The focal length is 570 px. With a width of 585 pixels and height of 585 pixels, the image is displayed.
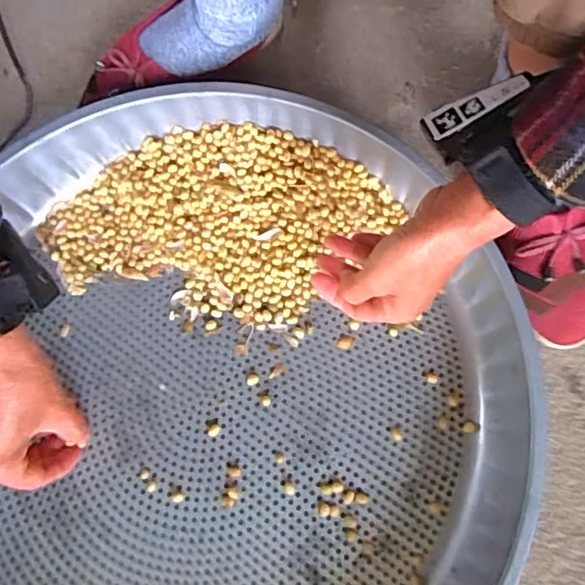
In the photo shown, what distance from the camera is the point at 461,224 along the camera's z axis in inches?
12.00

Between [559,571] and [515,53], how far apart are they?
0.378m

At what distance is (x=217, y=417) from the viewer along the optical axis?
47.5cm

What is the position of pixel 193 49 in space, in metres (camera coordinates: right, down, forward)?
(-0.082, -0.212, 0.479)

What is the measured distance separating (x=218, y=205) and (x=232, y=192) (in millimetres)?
17

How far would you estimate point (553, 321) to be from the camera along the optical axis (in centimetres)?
43.3

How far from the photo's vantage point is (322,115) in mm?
461

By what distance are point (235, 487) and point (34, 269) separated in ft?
0.731

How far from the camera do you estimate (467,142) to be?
12.63 inches

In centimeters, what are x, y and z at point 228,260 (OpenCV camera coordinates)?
(-5.1, -3.1, 49.6)

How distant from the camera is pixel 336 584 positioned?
438 mm

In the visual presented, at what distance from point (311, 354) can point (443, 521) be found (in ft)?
0.529

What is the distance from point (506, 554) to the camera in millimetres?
375

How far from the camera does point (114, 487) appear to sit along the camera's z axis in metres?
0.474

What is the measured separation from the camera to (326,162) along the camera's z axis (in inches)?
19.07

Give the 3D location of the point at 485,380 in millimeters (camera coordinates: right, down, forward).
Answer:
(155, 66, 442)
